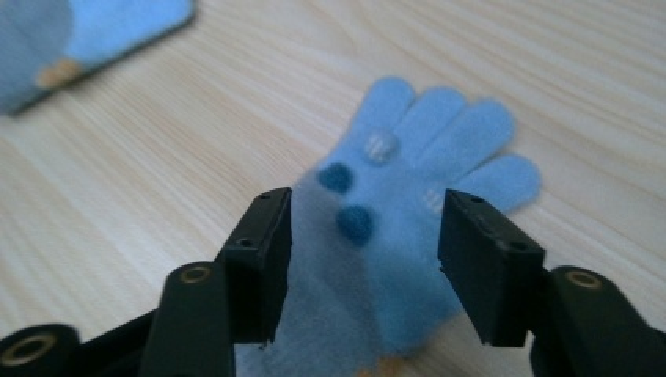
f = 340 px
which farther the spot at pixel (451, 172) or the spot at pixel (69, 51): spot at pixel (69, 51)
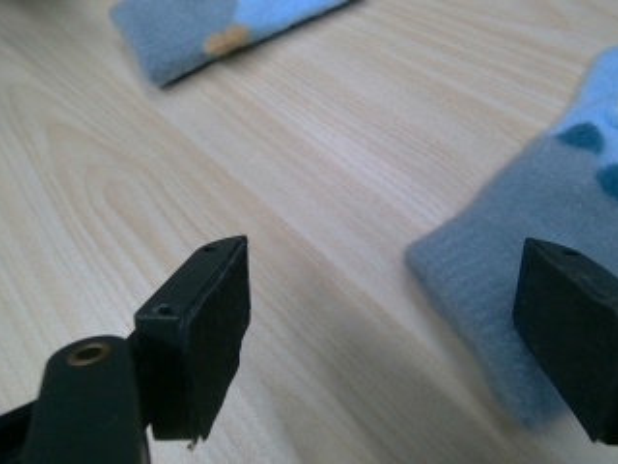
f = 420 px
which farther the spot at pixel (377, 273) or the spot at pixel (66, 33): spot at pixel (66, 33)
